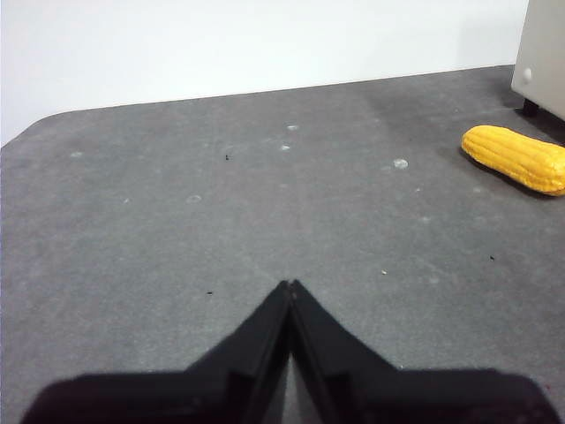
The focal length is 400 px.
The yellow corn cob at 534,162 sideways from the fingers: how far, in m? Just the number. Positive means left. -0.219
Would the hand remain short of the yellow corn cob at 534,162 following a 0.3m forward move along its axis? no
